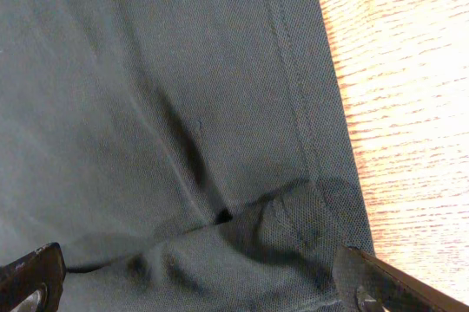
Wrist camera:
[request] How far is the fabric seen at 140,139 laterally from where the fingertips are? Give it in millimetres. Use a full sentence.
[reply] The lateral move that lines the hand up with the fabric seen at 140,139 is 37 millimetres left.
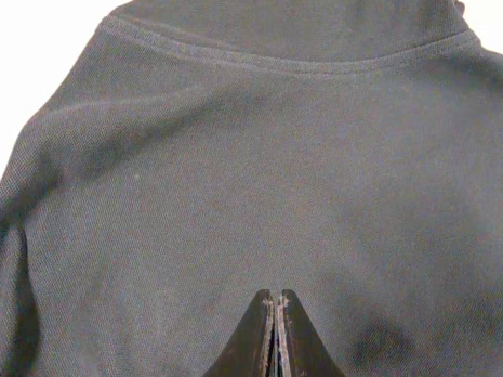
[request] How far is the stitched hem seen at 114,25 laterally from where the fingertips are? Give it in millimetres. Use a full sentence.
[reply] The lateral move that lines the hand up with the stitched hem seen at 114,25 is 88 millimetres left.
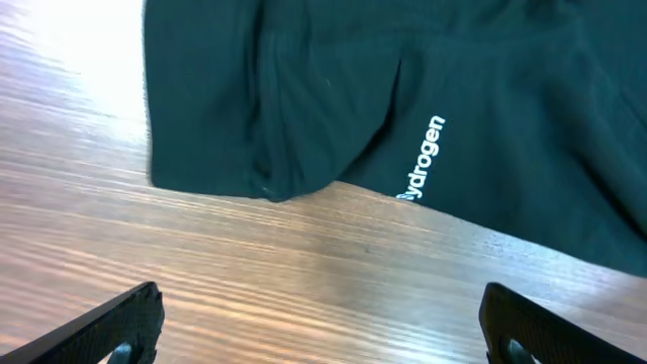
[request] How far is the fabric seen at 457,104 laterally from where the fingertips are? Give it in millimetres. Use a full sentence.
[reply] The lateral move that lines the hand up with the fabric seen at 457,104 is 85 millimetres right.
